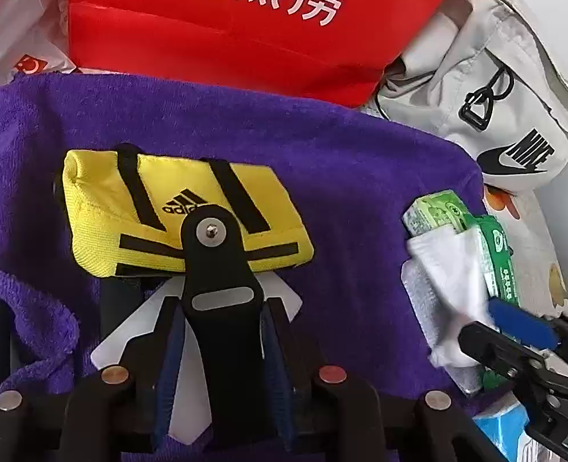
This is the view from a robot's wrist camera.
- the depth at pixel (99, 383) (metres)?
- Somewhere near 0.067 m.
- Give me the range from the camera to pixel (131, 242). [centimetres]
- The depth is 11.4 cm.
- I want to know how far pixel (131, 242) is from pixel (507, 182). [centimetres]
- 39.9 cm or so.
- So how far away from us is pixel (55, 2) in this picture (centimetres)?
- Maybe 15.8 cm.
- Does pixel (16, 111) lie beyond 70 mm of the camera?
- Yes
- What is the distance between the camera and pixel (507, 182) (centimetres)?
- The camera is 35.0 cm from pixel (507, 182).
